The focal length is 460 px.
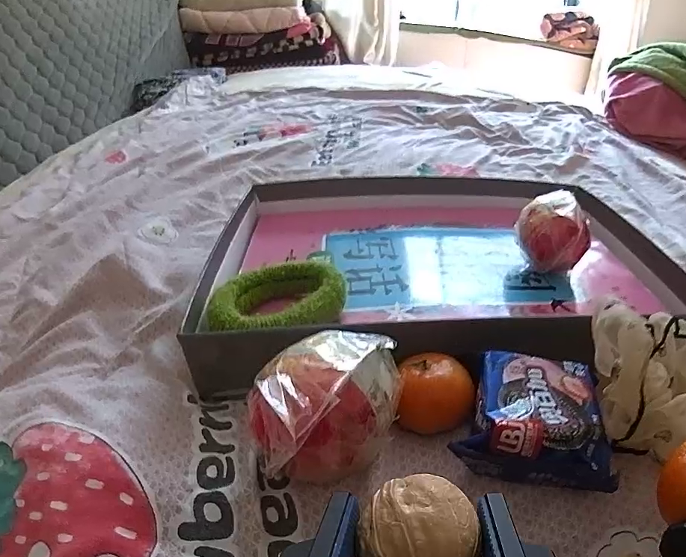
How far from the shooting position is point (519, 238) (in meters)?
0.300

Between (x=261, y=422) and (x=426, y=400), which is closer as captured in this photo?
(x=261, y=422)

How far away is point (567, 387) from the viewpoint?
17.4cm

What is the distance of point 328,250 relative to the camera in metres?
0.343

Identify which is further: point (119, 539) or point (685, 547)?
point (119, 539)

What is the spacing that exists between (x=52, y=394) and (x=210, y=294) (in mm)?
108

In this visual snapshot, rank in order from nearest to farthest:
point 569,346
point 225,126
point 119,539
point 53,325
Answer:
point 119,539 → point 569,346 → point 53,325 → point 225,126

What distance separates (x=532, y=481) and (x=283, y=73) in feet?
5.273

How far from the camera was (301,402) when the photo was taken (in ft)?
0.466

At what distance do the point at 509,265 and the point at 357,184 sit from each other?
0.518 ft

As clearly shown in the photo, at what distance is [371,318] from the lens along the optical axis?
0.856 feet

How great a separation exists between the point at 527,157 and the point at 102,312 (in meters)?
0.540

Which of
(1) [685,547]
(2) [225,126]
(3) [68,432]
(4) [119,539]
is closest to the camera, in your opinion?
(1) [685,547]

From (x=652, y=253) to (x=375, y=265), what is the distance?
8.10 inches

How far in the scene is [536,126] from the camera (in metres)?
0.757

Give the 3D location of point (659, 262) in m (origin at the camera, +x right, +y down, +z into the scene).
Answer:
(0.224, -0.023, 0.278)

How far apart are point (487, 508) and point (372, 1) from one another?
2.801 metres

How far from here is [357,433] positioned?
151 mm

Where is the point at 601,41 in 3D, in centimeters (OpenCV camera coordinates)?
(158.0, -170.9, 245.8)

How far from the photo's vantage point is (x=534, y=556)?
0.077 m

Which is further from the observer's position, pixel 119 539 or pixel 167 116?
pixel 167 116

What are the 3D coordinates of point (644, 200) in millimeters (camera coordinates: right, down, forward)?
(356, -115, 474)

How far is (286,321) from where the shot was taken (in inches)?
9.03
